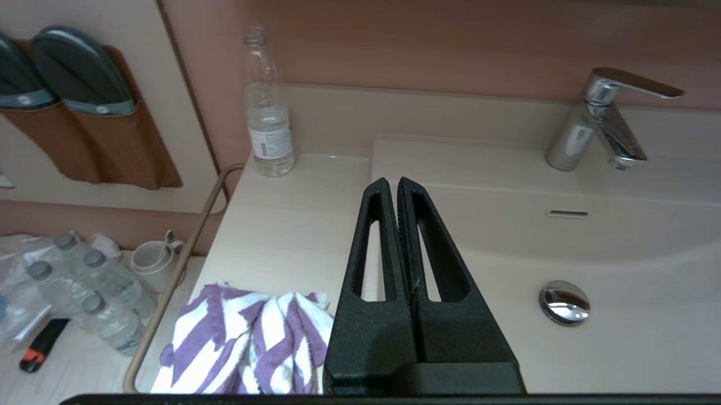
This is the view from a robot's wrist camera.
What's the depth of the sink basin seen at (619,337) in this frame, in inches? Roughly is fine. 20 in
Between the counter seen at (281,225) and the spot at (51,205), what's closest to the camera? The counter seen at (281,225)
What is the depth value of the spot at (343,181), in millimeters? 626 mm
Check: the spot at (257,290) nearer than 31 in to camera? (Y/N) Y
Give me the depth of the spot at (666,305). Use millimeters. 534 mm
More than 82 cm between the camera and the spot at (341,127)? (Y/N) N
